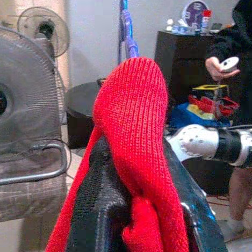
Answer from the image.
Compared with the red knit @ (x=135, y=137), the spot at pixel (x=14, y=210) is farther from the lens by 71 centimetres.
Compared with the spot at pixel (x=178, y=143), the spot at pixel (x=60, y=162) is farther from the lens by 55 centimetres.
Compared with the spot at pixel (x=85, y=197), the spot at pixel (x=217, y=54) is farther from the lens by 75 centimetres.
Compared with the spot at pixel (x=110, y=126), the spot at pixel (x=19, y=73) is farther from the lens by 66 centimetres.
